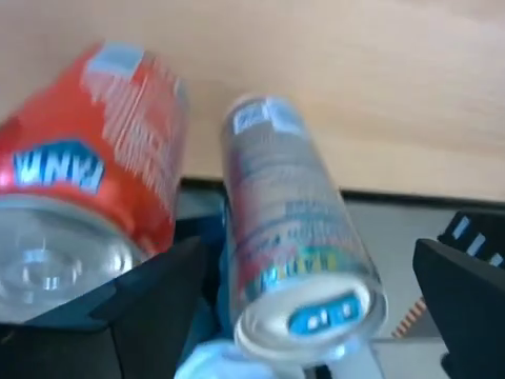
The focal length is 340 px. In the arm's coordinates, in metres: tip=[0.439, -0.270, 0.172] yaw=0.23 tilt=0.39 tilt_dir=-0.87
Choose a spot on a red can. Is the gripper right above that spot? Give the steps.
Red can: pixel (61, 226)
Spot straight below the gripper: (311, 252)
Gap right in the picture ~ -0.069 m
Gap up in the picture ~ 0.019 m
Picture right, in the arm's axes = (cos(yaw), sin(yaw)) = (cos(0.23), sin(0.23)) = (0.974, 0.228)
Picture up, in the arm's axes = (-sin(yaw), cos(yaw)) = (-0.228, 0.974)
Move = gap right * picture right + gap up * picture up = -0.069 * (0.974, 0.228) + 0.019 * (-0.228, 0.974) = (-0.072, 0.003) m
Goal = tip + move = (0.439, -0.270) + (-0.072, 0.003) = (0.367, -0.267) m
Length of the move = sqrt((-0.072)**2 + 0.003**2) = 0.072 m
Lined up (within 0.02 m)? 0.072 >= 0.02, so no
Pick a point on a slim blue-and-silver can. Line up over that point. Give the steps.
Slim blue-and-silver can: pixel (293, 253)
Spot straight below the gripper: (311, 252)
Gap right in the picture ~ -0.007 m
Gap up in the picture ~ 0.005 m
Picture right, in the arm's axes = (cos(yaw), sin(yaw)) = (cos(0.23), sin(0.23)) = (0.974, 0.228)
Picture up, in the arm's axes = (-sin(yaw), cos(yaw)) = (-0.228, 0.974)
Move = gap right * picture right + gap up * picture up = -0.007 * (0.974, 0.228) + 0.005 * (-0.228, 0.974) = (-0.008, 0.003) m
Goal = tip + move = (0.439, -0.270) + (-0.008, 0.003) = (0.431, -0.267) m
Length of the move = sqrt((-0.008)**2 + 0.003**2) = 0.009 m
Lined up before the move (within 0.02 m)? 0.009 < 0.02, so yes
